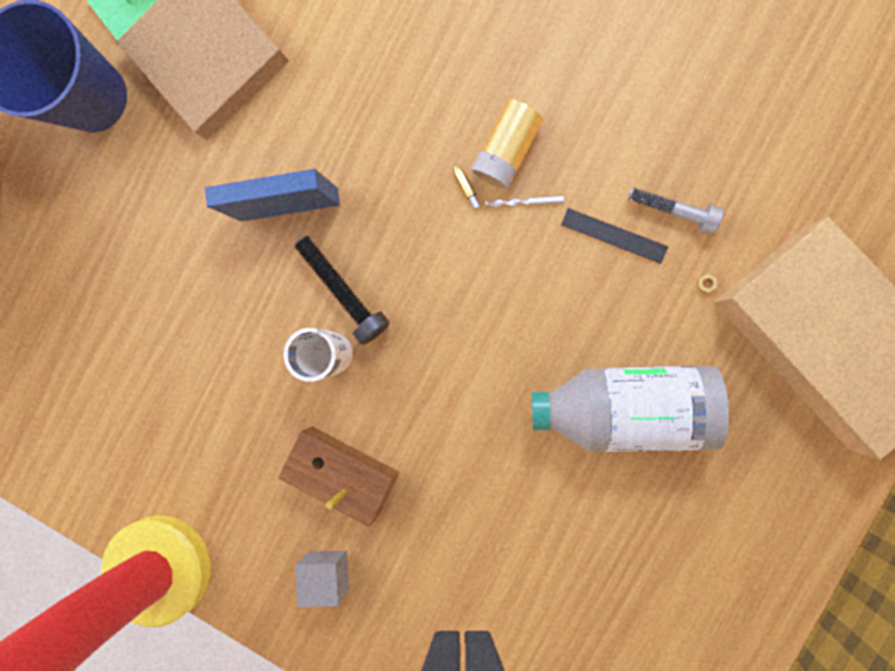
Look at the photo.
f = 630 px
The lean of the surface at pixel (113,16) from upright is 90°.
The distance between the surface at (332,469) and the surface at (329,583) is 9cm.
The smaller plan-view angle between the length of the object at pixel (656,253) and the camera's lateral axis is 23°.
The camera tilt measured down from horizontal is 83°.
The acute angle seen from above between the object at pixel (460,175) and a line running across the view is 63°.
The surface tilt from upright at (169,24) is 90°.
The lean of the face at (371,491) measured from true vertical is 90°.
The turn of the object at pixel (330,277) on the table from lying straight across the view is 51°.
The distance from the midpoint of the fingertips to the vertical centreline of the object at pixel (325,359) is 16cm.
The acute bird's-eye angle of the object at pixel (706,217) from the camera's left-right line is 20°.
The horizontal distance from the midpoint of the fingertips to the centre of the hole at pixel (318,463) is 15cm.
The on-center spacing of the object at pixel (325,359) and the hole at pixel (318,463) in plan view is 9cm.
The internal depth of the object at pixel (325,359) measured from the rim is 5cm.
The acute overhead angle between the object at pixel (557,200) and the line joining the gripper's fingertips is 1°.
